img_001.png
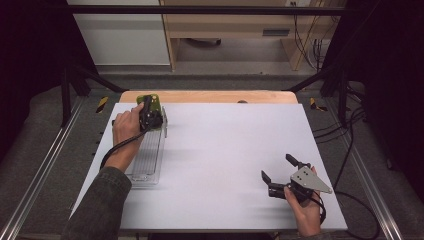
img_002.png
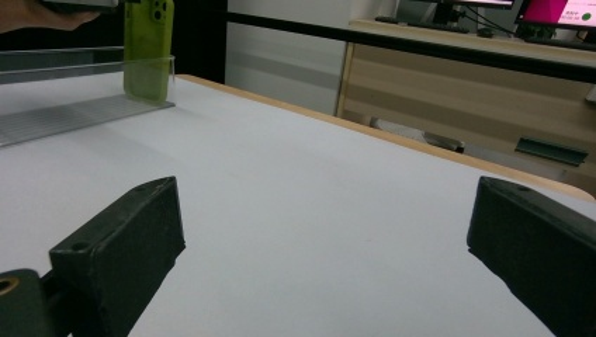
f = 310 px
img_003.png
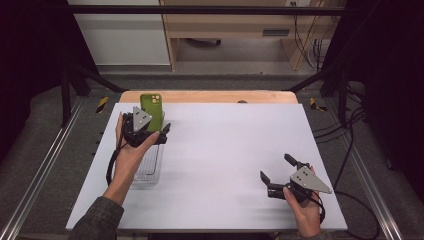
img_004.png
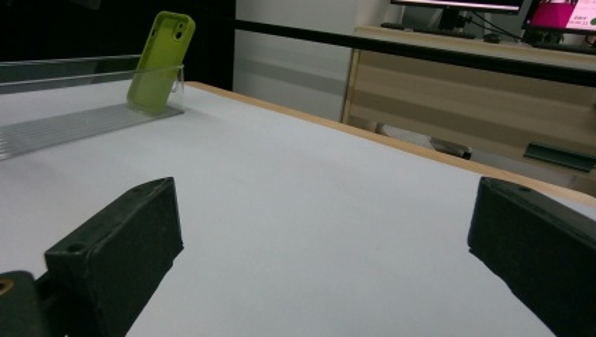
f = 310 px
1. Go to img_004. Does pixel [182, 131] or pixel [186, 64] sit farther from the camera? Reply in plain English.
Out of pixel [182, 131] and pixel [186, 64], the one further from the camera is pixel [186, 64].
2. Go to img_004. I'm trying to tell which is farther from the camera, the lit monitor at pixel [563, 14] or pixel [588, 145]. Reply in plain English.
Between the lit monitor at pixel [563, 14] and pixel [588, 145], the more distant from the lens is the lit monitor at pixel [563, 14].
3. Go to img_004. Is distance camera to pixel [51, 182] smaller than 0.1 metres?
No.
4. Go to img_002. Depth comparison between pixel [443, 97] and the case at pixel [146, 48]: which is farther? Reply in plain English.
Between pixel [443, 97] and the case at pixel [146, 48], the object deeper in the scene is pixel [443, 97].
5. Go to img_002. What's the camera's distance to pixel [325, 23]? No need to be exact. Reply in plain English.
The photo places pixel [325, 23] at a depth of 1.43 metres.
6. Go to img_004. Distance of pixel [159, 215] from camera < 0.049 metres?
No.
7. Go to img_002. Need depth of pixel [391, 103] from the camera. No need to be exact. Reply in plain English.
Pixel [391, 103] has a depth from the camera of 1.45 metres.
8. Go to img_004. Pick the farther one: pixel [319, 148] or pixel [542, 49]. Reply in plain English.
Between pixel [542, 49] and pixel [319, 148], the one that lies farther from the camera is pixel [542, 49].
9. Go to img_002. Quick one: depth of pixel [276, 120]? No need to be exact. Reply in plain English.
The depth at pixel [276, 120] is 0.47 metres.
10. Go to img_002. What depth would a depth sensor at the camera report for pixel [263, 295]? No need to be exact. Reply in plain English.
The camera is separated from pixel [263, 295] by 0.19 metres.
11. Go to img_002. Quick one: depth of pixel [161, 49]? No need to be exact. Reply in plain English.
Relative to the camera, pixel [161, 49] sits at a depth of 0.44 metres.
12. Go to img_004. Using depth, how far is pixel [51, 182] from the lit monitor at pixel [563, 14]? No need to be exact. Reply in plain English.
Pixel [51, 182] and the lit monitor at pixel [563, 14] are 1.82 metres apart.
